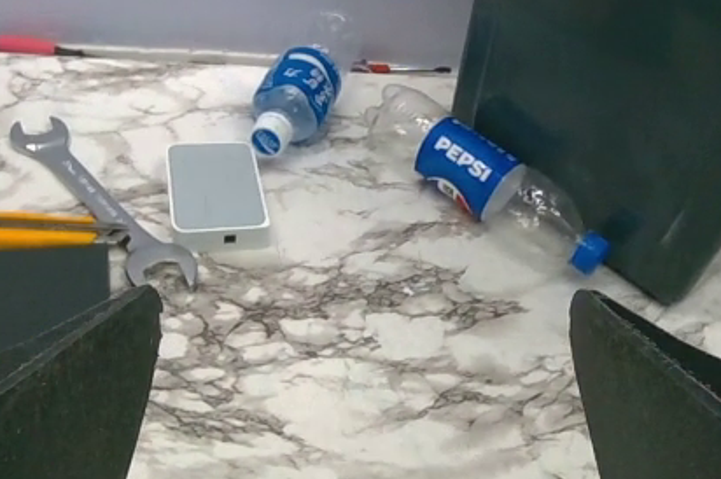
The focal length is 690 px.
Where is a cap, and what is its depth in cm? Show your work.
Pixel: (272, 135)
Edges: (273, 112), (273, 156)
Size in the image = 156 - 112 = 44 px
Actual size ≈ 3.5 cm
Depth = focal length * actual size / size in the image = 690 * 3.5 / 44 = 54.9 cm
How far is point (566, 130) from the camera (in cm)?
53.2
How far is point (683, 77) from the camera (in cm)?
44.5
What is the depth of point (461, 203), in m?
0.573
